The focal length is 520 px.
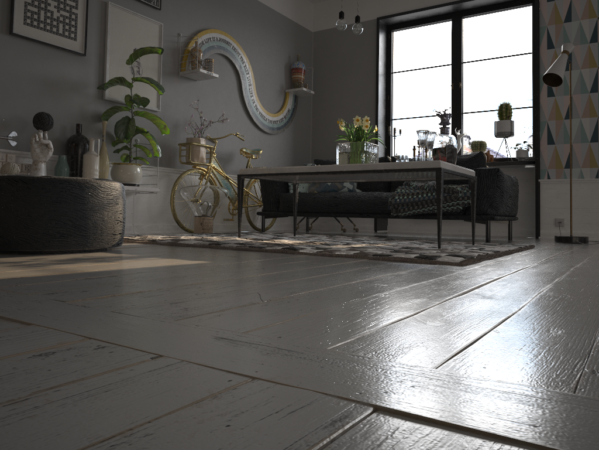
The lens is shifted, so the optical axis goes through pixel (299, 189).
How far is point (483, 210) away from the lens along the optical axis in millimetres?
3965

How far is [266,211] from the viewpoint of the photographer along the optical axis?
5102mm

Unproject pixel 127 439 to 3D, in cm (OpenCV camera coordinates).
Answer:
(-15, 21, 44)

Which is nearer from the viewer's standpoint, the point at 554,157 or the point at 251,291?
the point at 251,291

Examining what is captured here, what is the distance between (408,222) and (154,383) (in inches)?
234

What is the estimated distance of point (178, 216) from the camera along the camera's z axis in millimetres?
4859

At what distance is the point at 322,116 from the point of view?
675cm

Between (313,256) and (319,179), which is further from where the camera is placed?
(319,179)

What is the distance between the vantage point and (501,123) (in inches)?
215

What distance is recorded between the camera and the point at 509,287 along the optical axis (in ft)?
4.80

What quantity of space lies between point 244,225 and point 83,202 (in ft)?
11.1

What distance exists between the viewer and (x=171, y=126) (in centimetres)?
479

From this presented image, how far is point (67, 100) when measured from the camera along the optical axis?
12.9 ft

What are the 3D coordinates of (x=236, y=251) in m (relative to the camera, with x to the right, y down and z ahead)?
(-0.32, 0.32, 2.64)

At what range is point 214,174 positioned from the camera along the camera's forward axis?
4986 mm

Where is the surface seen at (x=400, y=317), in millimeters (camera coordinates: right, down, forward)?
(193, 245, 991)

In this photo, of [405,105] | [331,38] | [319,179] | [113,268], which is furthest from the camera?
[405,105]

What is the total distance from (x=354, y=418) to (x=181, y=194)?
4.12m

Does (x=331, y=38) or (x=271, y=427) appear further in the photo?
(x=331, y=38)

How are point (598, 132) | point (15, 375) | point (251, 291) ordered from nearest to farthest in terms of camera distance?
point (15, 375)
point (251, 291)
point (598, 132)

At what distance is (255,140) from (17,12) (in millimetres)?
2774

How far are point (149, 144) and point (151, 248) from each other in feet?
6.10

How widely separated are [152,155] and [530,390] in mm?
4355
